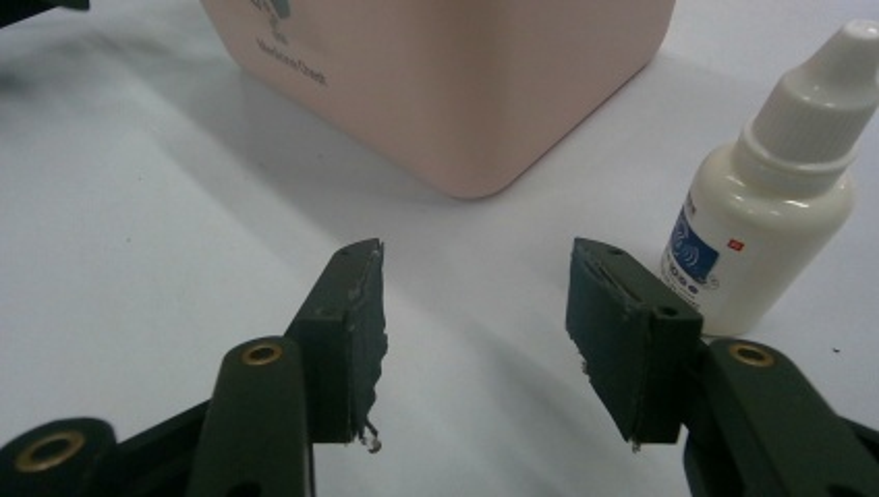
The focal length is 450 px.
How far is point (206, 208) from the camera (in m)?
0.202
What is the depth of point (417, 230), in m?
0.175
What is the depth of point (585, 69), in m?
0.171
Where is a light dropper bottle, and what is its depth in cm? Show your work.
Position in the image: (776, 197)
Edge pixels: (741, 133), (842, 222)
Apparent span = √((842 − 741)² + (222 − 133)²) = 135 px
Real span ≈ 2.8 cm
Distance from the camera = focal length × real span / apparent span = 450 × 2.8 / 135 = 9.3 cm
